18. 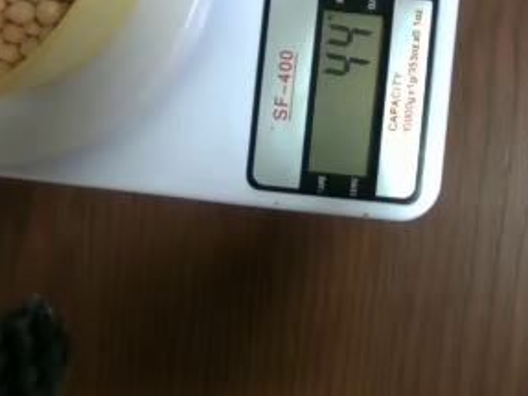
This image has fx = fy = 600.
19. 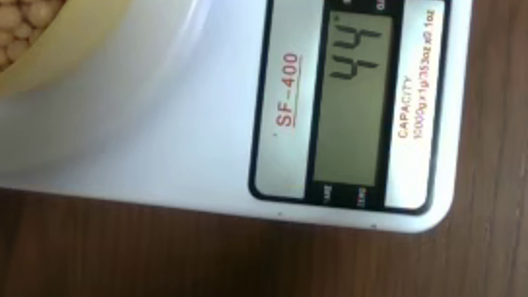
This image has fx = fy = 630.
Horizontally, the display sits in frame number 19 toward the right.
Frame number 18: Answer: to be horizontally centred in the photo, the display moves left.
